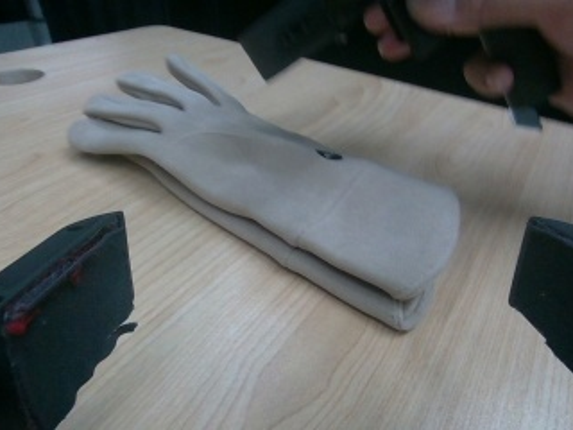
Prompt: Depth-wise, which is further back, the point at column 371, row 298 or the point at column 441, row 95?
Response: the point at column 441, row 95

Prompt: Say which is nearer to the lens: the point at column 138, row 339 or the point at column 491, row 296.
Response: the point at column 138, row 339

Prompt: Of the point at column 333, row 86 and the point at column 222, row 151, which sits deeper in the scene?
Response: the point at column 333, row 86

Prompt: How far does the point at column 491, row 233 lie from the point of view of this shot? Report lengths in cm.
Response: 21.5 cm

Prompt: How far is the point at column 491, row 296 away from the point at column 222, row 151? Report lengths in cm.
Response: 15.3 cm

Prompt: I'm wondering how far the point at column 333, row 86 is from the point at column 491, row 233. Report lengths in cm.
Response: 23.2 cm

